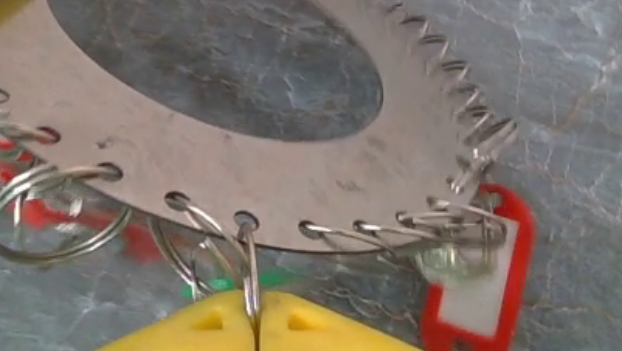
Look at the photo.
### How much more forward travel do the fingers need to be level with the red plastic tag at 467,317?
1.4 in forward.

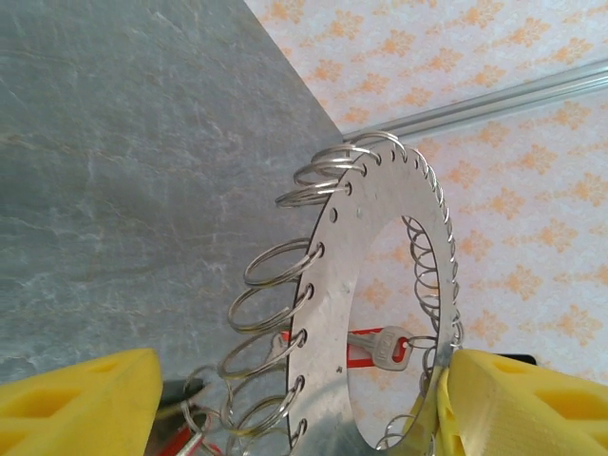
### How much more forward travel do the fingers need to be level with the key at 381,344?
3.2 in forward.

